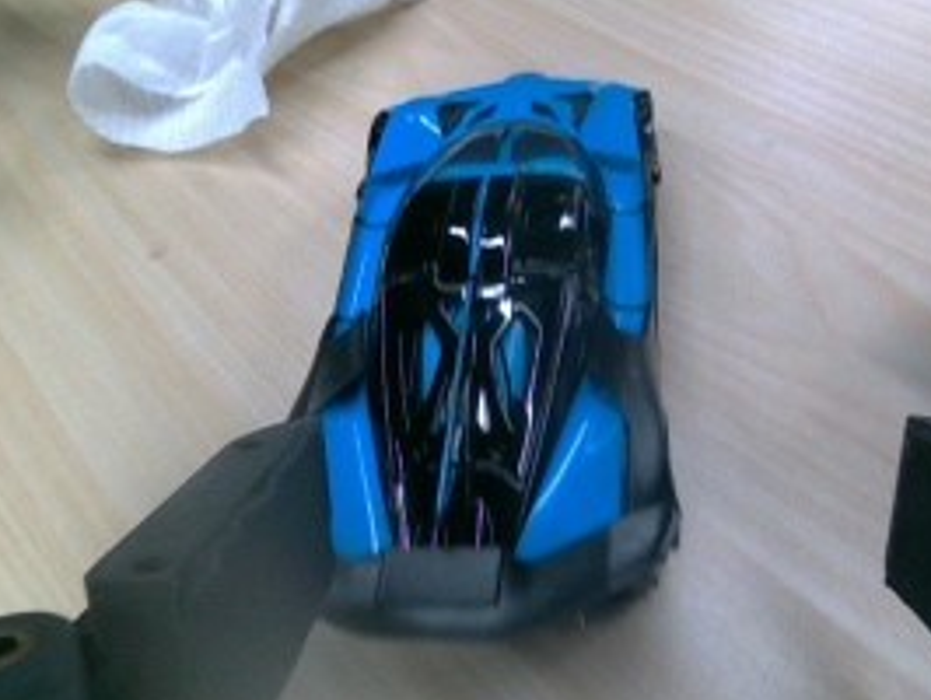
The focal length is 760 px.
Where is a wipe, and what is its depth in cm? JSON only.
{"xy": [176, 54], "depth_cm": 21.7}
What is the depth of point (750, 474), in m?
0.142
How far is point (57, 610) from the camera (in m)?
0.146
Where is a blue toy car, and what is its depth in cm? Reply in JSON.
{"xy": [481, 386], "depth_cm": 12.5}
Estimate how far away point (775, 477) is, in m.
0.141
